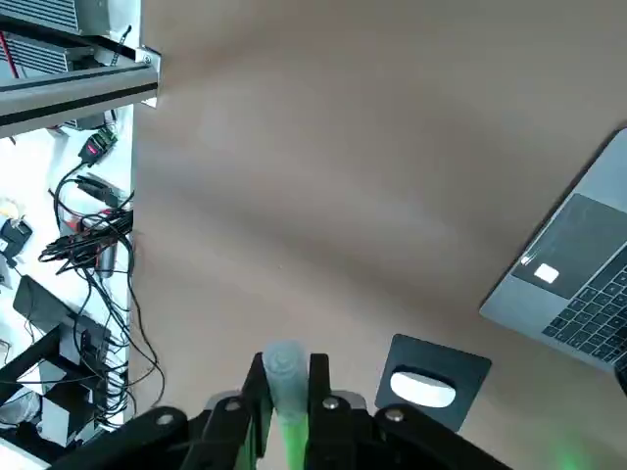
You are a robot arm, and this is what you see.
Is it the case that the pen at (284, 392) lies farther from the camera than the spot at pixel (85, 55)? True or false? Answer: False.
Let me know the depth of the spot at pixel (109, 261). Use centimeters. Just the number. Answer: 78.3
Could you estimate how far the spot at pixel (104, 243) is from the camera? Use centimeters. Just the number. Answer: 72.4
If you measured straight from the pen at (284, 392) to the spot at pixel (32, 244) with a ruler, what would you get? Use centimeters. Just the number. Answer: 96.4
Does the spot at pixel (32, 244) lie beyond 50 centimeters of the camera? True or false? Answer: True.
